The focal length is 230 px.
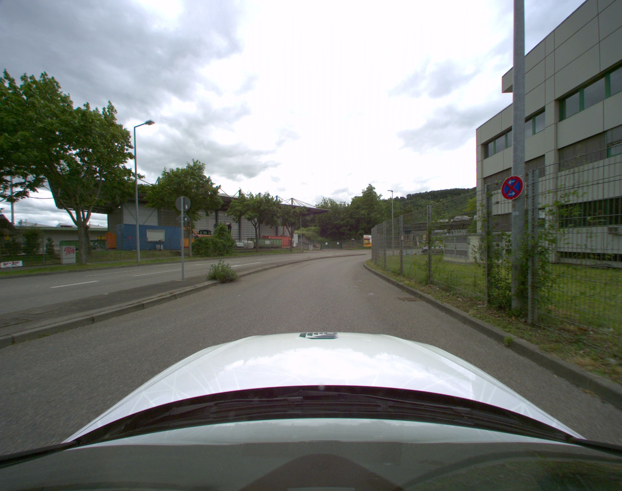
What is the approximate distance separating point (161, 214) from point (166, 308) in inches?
1642

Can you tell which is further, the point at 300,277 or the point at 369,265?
the point at 369,265

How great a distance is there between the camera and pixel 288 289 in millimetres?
7767

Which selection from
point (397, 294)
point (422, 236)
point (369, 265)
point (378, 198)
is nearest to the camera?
point (397, 294)

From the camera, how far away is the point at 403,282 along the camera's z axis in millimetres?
8012

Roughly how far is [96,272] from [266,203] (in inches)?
822

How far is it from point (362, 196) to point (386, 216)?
28.6 feet

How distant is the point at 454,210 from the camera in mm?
5858

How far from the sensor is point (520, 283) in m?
6.14

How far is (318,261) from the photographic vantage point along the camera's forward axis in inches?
825

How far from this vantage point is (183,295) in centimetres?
692

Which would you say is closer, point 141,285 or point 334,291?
point 334,291

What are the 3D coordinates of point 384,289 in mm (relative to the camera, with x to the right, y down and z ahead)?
(2324, 1505, 7864)

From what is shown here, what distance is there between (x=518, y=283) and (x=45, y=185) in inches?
1147

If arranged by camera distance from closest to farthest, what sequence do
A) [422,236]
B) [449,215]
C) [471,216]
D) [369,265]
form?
1. [471,216]
2. [449,215]
3. [422,236]
4. [369,265]

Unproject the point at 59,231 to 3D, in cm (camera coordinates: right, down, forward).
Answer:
(-7273, -363, 6604)

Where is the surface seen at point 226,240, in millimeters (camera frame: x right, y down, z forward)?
(-10949, -480, 28577)

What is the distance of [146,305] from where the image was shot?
224 inches

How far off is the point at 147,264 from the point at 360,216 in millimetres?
50483

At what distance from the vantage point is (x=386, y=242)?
1197 cm

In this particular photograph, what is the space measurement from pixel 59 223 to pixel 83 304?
9059 centimetres

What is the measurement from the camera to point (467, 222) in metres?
5.33

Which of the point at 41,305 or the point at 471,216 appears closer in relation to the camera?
the point at 471,216
